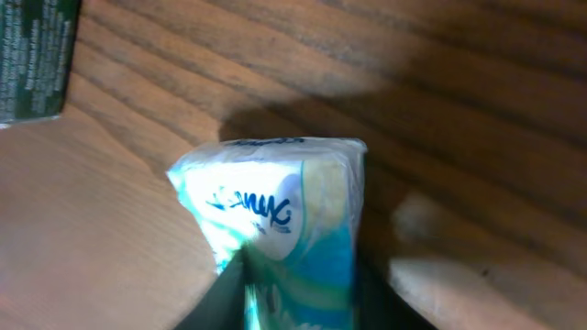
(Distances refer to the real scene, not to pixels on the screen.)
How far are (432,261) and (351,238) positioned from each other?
1.42 inches

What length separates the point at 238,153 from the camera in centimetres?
7.9

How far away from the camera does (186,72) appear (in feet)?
0.335

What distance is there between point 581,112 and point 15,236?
27.8 centimetres

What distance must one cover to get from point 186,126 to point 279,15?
52 mm

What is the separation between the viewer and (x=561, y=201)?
0.074m

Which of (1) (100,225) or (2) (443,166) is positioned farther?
(1) (100,225)

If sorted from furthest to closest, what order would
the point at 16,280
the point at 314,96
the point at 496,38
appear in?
the point at 16,280 > the point at 314,96 > the point at 496,38

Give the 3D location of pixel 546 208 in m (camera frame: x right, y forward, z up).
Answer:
(0.065, 0.075, -0.011)

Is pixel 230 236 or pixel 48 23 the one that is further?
pixel 48 23

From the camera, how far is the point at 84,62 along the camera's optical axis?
0.388 feet

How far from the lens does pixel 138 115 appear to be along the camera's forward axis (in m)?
0.117

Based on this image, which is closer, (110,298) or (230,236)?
(230,236)

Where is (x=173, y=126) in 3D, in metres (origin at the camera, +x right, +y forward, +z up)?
(-0.044, 0.112, 0.014)

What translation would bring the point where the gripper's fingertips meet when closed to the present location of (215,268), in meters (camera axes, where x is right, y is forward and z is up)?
(-0.032, 0.033, -0.010)

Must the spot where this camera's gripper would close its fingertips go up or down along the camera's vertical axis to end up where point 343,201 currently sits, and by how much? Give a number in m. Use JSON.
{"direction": "up", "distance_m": 0.026}

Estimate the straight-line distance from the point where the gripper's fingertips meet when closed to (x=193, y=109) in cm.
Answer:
6.5

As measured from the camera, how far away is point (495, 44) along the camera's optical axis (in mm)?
69

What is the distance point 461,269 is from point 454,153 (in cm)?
3.6

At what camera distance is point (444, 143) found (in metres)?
0.079

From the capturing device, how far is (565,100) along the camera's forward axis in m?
0.067

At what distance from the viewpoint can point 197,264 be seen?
0.132 m

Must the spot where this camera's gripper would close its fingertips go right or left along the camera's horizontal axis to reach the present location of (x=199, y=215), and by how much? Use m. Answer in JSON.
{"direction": "left", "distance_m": 0.026}

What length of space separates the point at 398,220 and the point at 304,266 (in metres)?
0.035

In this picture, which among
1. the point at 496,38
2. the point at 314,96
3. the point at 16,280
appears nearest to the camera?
the point at 496,38

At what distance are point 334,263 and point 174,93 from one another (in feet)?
0.262

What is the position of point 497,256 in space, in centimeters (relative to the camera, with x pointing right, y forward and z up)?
(5.8, 8.3, -2.6)
